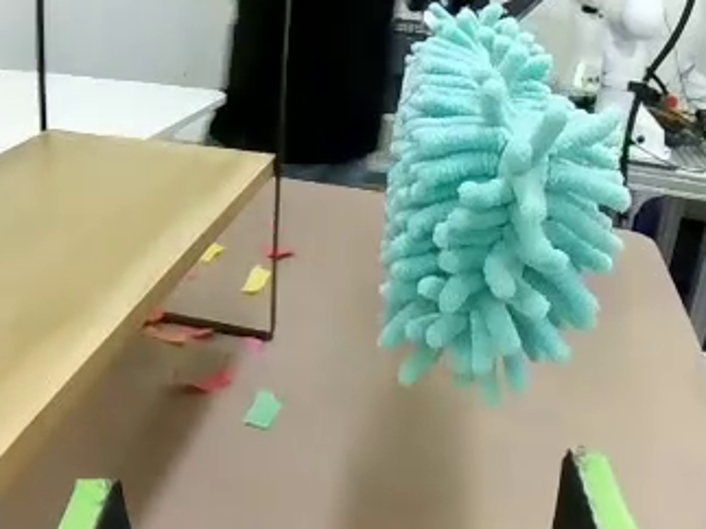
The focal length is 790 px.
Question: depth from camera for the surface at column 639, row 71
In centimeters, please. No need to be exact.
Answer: 181

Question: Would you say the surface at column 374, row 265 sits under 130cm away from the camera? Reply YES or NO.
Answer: YES

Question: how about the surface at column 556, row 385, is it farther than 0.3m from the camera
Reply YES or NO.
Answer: YES

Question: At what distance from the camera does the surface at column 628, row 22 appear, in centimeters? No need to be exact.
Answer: 176

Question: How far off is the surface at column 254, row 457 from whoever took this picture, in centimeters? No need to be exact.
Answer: 51

